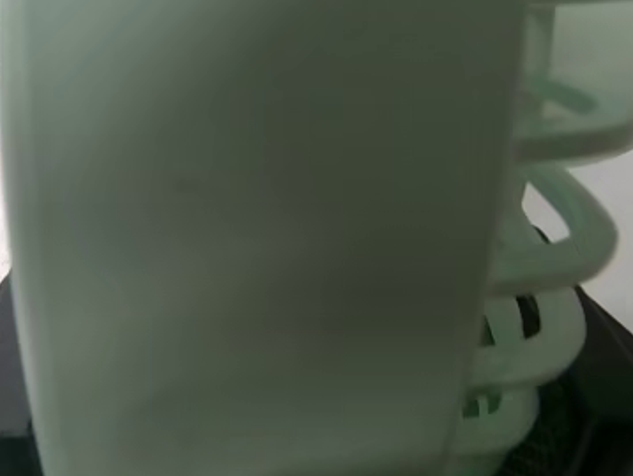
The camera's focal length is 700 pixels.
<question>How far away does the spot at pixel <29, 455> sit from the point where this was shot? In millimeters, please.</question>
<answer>The depth is 62 millimeters.</answer>
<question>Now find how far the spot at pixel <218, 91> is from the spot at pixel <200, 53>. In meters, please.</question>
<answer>Somewhere around 0.003 meters.</answer>
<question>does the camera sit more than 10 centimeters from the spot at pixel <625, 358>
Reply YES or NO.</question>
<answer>NO</answer>
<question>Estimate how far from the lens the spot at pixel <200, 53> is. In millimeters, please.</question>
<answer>I'd say 52 millimeters.</answer>
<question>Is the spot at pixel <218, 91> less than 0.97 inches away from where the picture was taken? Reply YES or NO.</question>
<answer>NO</answer>
